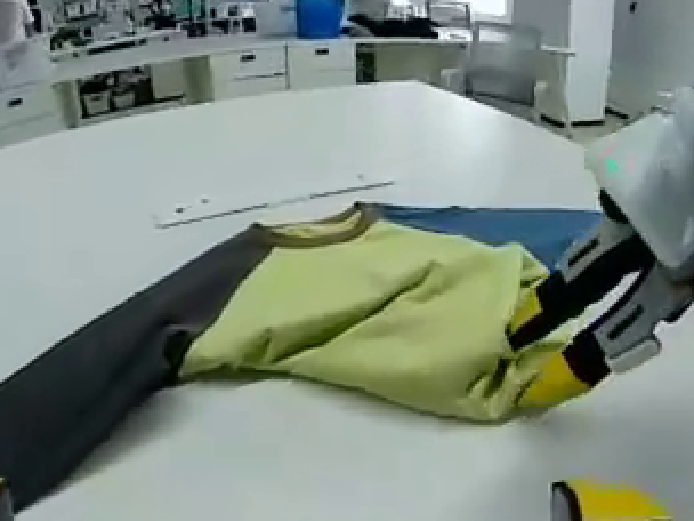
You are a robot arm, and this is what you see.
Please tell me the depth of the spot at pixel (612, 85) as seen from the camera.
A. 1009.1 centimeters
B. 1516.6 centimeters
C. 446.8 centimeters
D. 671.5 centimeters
C. 446.8 centimeters
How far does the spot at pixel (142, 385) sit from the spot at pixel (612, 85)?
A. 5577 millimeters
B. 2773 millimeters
A. 5577 millimeters
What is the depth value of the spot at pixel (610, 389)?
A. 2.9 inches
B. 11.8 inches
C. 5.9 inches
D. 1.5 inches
B. 11.8 inches
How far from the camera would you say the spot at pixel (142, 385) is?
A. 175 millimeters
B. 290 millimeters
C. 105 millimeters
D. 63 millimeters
B. 290 millimeters
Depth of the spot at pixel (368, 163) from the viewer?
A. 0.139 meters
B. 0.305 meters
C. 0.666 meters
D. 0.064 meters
C. 0.666 meters
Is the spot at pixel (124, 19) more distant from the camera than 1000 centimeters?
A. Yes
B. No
B. No
